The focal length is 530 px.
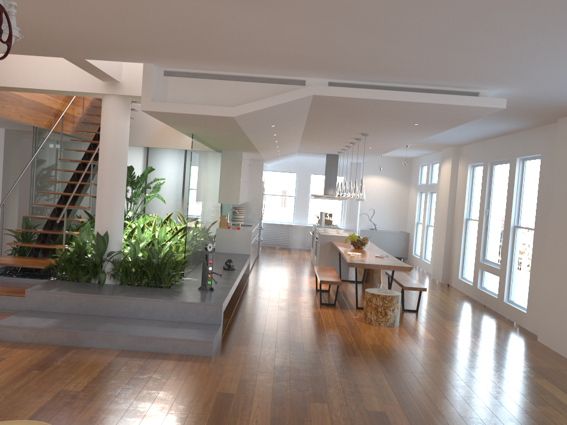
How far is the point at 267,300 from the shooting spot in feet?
25.2

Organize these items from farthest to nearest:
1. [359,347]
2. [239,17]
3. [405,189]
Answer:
[405,189] > [359,347] > [239,17]

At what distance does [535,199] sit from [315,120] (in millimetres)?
3300

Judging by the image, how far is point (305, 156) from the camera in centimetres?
1376

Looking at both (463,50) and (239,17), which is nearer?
(239,17)

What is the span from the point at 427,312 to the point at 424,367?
265 cm

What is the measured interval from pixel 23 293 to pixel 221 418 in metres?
3.12

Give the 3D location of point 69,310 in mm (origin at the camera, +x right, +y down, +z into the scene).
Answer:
(-2258, 1038, 5576)

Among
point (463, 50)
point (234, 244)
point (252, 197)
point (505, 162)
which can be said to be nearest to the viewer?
point (463, 50)

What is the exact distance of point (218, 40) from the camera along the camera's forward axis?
4.00 m

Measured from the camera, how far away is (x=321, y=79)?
5.09 metres

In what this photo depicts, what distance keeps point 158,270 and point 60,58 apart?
106 inches

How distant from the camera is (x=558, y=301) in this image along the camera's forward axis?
240 inches

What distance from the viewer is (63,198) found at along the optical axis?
24.7 ft

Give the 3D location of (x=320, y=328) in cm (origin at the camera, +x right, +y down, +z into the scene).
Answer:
(44, 138, 634)

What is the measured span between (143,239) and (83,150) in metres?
2.13

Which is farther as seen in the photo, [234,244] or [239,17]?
[234,244]

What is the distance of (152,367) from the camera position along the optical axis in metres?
4.58

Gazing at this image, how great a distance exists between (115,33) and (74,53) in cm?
96

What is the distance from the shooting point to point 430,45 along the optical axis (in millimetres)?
3739

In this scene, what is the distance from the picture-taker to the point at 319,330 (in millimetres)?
6203

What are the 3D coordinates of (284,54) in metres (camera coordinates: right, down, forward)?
(0.00, -1.28, 4.28)
